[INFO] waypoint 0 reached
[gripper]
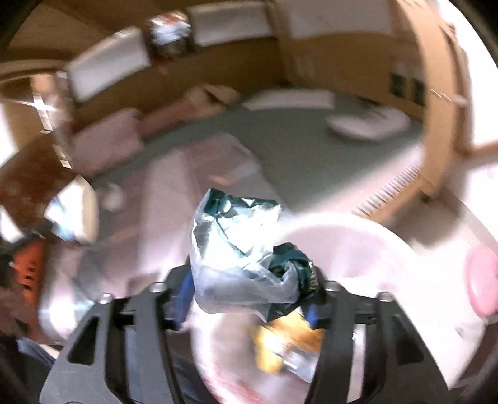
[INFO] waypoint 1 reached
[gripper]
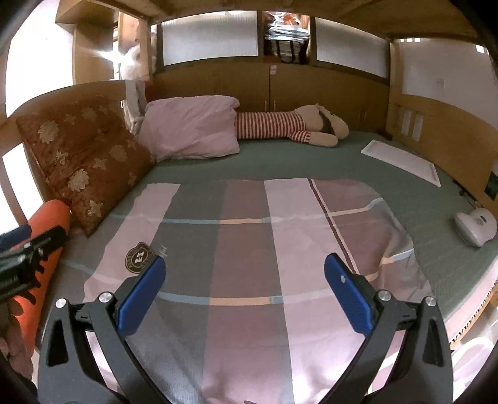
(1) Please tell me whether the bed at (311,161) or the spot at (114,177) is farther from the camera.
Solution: the bed at (311,161)
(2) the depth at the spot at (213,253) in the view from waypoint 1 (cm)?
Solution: about 37.4 cm
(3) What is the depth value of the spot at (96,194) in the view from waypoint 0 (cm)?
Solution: about 64.3 cm
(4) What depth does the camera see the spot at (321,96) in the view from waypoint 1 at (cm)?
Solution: about 117.0 cm
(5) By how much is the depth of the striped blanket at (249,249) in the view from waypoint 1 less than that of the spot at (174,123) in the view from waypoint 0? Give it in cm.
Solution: 69.9 cm
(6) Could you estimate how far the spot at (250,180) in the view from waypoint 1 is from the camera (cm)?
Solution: about 61.9 cm
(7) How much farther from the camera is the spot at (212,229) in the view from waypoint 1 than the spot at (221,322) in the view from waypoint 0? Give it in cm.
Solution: 23.4 cm
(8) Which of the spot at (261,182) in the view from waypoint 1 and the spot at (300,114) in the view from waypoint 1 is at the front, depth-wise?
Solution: the spot at (261,182) in the view from waypoint 1
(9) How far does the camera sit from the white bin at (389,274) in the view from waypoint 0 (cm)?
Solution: about 19.0 cm
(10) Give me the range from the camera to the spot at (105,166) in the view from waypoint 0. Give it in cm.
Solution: about 83.1 cm
